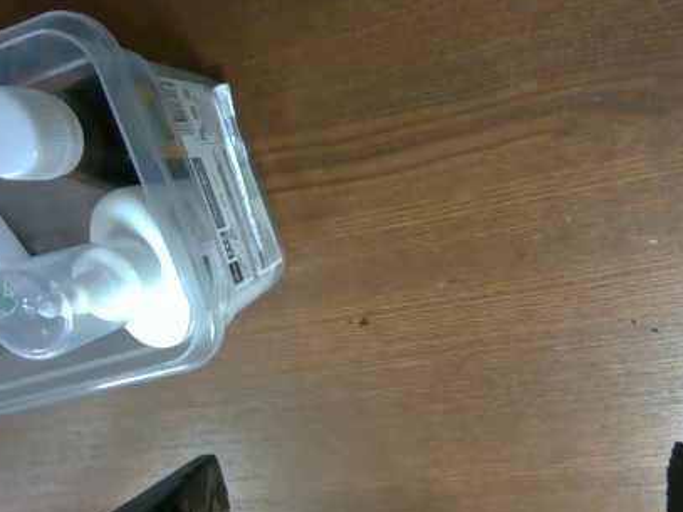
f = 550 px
The sideways and vertical offset from the gripper's axis to the white cap near column 20, row 130 is 13.3 cm left and 4.4 cm up.
The approach depth from the fingertips to the white cap near column 20, row 130 is about 10.9 cm.
